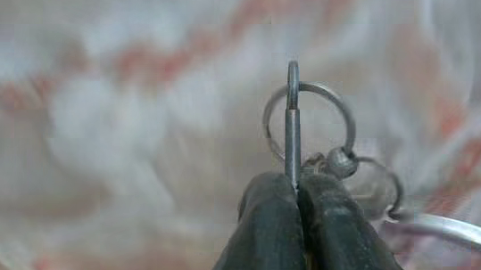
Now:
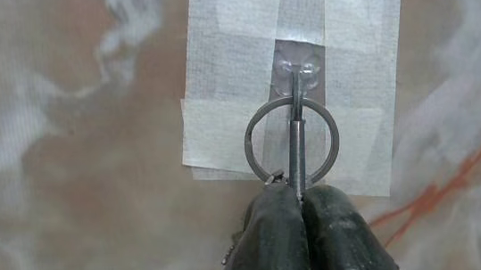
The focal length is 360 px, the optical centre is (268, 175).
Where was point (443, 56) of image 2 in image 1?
out of view
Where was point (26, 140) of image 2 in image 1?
out of view
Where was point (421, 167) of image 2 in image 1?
out of view
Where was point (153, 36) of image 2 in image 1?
out of view
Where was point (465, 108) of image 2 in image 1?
out of view
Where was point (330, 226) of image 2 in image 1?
on the gripper
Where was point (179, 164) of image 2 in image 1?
out of view
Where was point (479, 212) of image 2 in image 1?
out of view
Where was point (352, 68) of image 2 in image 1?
out of view
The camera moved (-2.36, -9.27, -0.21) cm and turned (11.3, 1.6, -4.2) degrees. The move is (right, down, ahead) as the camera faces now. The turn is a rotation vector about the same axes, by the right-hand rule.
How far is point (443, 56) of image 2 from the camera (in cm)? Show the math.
Match in image 1: out of view, so can't triangulate
Depth by eye ≈ 15.9 cm
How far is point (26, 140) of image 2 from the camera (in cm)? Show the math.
Match in image 1: out of view, so can't triangulate
Depth by eye ≈ 13.3 cm
